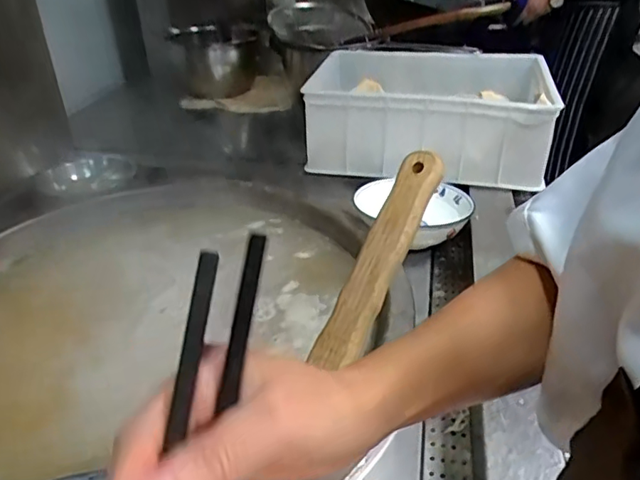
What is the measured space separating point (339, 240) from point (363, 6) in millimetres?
1670

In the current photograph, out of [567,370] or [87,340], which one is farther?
[87,340]

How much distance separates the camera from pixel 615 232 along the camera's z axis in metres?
0.26

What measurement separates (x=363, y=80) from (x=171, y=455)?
3.700ft

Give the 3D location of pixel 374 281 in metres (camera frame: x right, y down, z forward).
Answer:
(0.043, 0.033, 0.442)

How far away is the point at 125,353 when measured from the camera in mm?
758

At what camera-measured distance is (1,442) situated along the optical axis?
607 mm

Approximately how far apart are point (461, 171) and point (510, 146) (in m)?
0.10

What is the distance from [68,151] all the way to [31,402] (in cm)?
68.8

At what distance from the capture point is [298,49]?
1.43 metres

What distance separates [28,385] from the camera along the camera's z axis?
66.7cm

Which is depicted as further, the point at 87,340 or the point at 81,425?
the point at 87,340

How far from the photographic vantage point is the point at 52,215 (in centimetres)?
96.3

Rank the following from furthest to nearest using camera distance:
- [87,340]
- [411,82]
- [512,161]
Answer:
[411,82]
[512,161]
[87,340]

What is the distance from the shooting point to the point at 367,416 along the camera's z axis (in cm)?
23.2

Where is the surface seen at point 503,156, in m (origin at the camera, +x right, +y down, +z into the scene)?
(0.336, -0.152, 1.009)

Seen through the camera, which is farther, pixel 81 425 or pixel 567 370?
pixel 81 425

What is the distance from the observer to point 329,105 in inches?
39.25

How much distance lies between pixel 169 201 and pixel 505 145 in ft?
2.04

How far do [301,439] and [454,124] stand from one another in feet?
2.88

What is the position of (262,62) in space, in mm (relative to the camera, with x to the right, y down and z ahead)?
(-174, -542, 1683)

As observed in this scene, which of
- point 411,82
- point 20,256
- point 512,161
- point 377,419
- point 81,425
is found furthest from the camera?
point 411,82

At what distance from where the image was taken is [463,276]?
3.064ft
